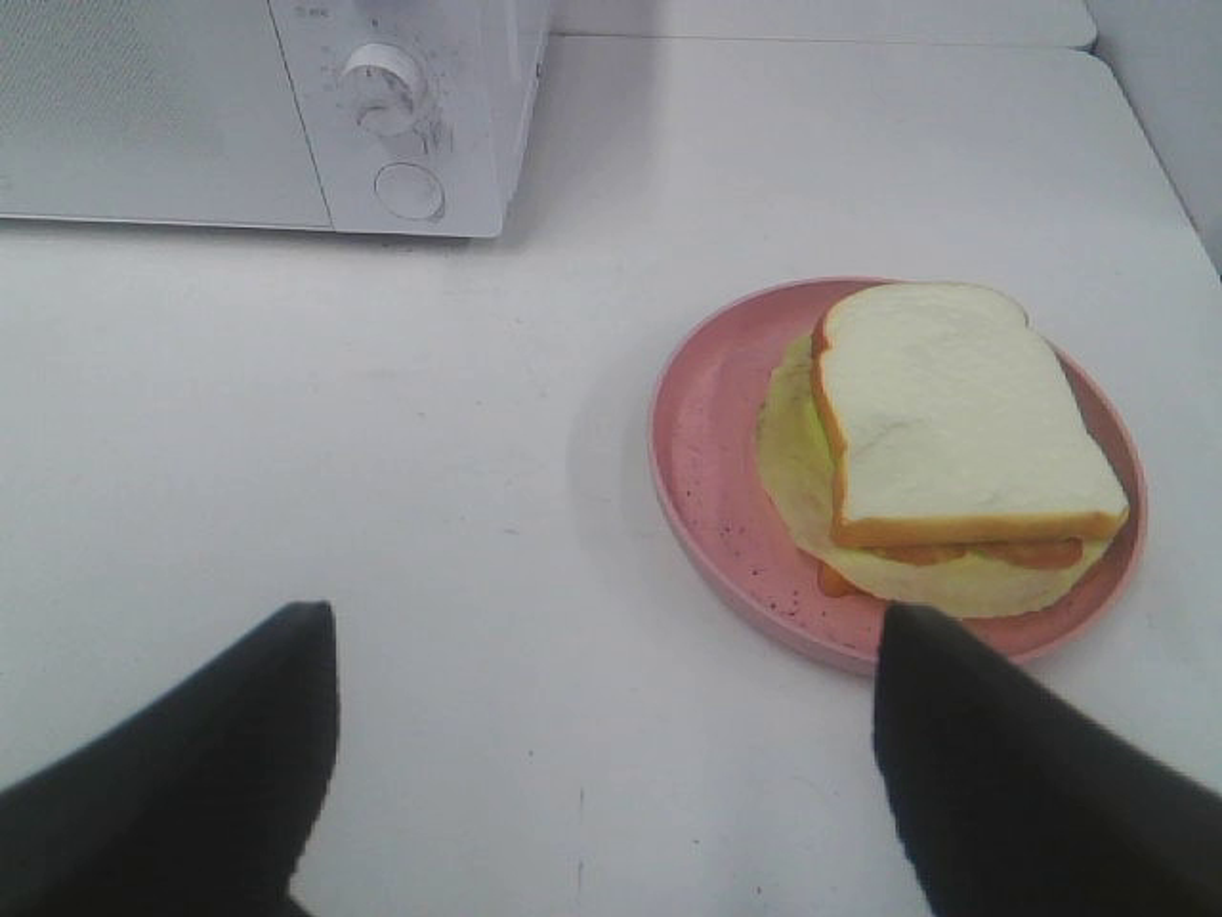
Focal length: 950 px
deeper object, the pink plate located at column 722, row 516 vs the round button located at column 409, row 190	The round button.
